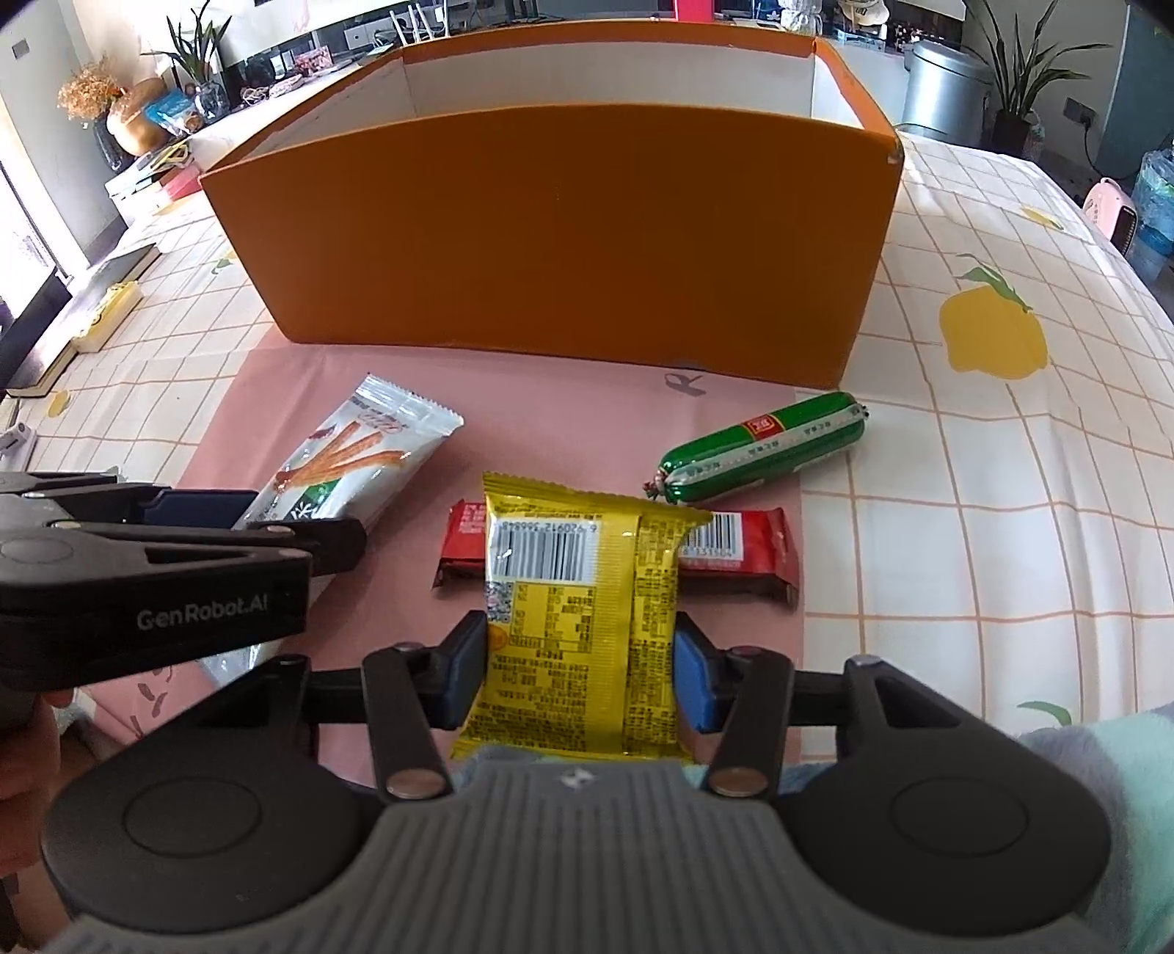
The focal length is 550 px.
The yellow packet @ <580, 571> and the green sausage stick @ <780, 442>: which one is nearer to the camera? That would be the yellow packet.
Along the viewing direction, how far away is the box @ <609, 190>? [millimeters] That's 166 mm.
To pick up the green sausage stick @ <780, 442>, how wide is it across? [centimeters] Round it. Somewhere near 2 cm.
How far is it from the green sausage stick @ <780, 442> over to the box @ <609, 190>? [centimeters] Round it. The distance is about 10 cm.
